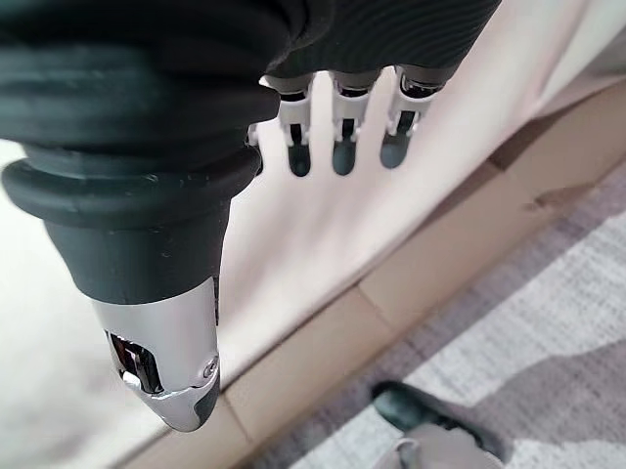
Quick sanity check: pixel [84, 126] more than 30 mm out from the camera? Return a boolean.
True
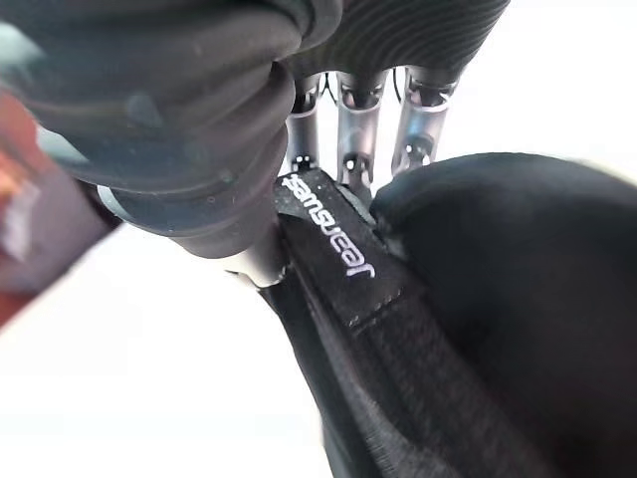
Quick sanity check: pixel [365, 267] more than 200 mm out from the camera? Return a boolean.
False
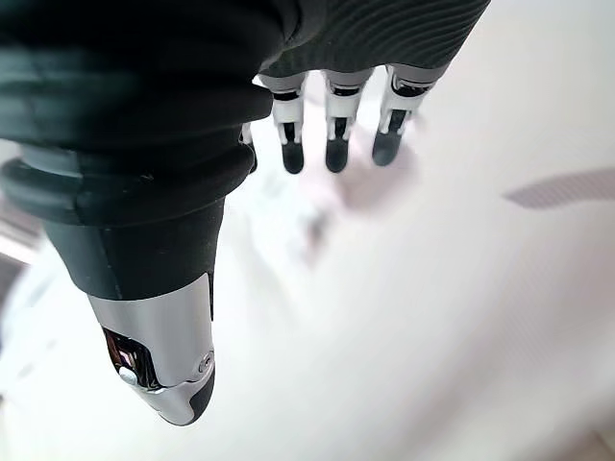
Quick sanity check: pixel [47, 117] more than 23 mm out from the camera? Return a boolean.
True
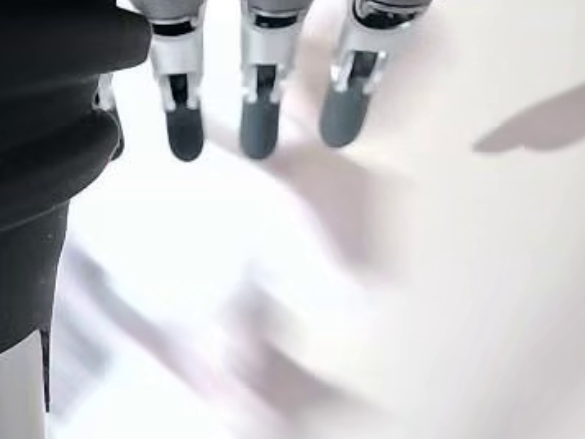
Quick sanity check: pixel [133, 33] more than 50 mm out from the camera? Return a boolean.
True
